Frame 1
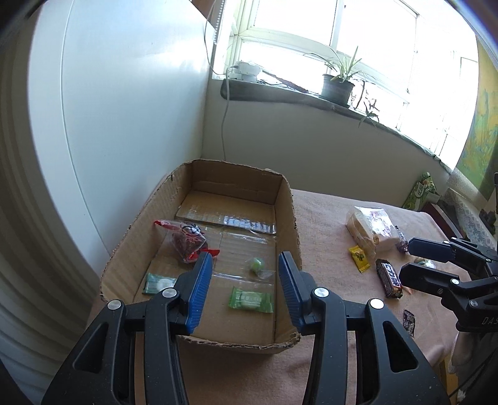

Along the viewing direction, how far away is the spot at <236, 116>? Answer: About 65.4 cm
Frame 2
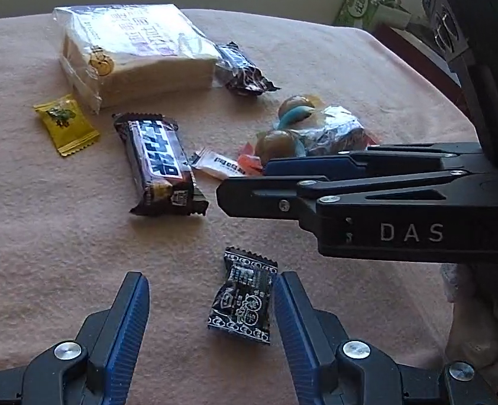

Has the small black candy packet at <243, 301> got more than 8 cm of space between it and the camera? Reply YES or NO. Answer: YES
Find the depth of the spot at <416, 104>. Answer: About 39.3 cm
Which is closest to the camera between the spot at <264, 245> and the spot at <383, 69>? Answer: The spot at <264, 245>
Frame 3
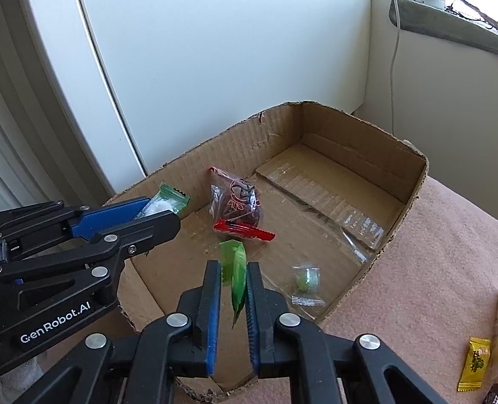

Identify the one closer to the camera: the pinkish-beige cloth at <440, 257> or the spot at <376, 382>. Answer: The spot at <376, 382>
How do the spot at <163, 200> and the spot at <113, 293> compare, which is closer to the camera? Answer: The spot at <113, 293>
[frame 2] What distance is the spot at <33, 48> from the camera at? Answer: About 23.9 cm
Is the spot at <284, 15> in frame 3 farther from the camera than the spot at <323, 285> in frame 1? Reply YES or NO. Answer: YES
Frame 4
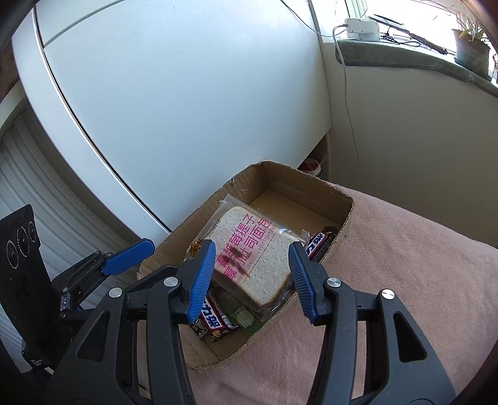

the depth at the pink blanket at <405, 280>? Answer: About 16.0 cm
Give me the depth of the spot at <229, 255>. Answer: About 19.1 cm
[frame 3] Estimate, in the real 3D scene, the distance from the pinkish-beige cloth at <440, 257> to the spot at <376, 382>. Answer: About 21.0 cm
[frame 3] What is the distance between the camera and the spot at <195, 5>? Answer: About 20.2 cm
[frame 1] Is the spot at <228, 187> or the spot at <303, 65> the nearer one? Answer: The spot at <228, 187>
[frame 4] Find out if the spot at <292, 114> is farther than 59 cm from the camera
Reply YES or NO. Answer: NO
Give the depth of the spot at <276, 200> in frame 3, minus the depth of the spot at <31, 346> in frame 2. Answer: 14.1 cm
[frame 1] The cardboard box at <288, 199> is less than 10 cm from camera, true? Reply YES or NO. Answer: NO
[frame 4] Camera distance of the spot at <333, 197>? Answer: About 22.3 cm
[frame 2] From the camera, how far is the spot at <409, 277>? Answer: About 21.0 cm
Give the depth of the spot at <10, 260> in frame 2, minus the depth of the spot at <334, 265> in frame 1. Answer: -11.7 cm
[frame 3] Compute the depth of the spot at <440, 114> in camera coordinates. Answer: About 48.2 cm
